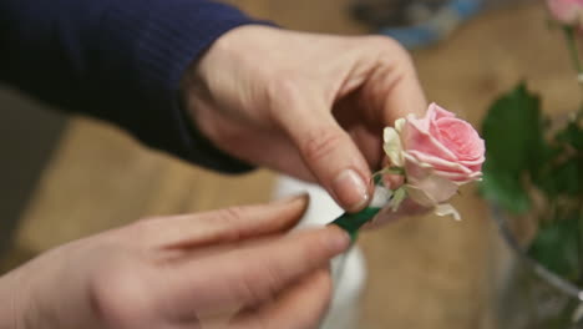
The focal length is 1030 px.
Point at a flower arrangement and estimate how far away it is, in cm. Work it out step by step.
Pixel: (424, 165)
Edge pixels: (345, 228), (471, 126)
Span in pixels = sqrt((471 - 345)^2 + (228 - 126)^2) = 162 px
Physical span ≈ 7.0 cm
Depth = focal length * physical span / span in pixels = 1030 * 7.0 / 162 = 44.5 cm
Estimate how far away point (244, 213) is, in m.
0.487
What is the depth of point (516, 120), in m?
0.573
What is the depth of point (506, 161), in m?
0.589
